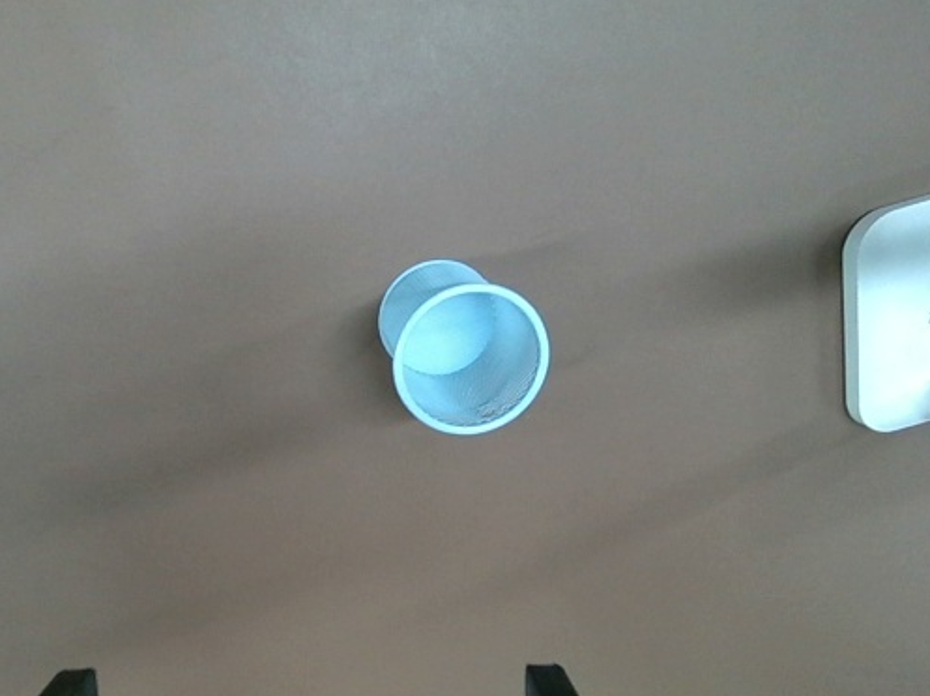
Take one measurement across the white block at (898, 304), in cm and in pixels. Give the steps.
Real size ≈ 16.8 cm
Endpoints: (898, 204), (898, 429)
Size in pixels = 429 - 204 = 225 px
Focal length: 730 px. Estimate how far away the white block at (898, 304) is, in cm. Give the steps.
Depth = focal length × real size / size in pixels = 730 × 16.8 / 225 = 54.5 cm
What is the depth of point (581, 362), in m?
0.52
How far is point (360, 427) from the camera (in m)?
0.52
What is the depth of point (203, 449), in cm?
51.9
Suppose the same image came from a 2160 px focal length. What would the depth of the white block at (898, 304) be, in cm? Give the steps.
Depth = focal length × real size / size in pixels = 2160 × 16.8 / 225 = 161.3 cm
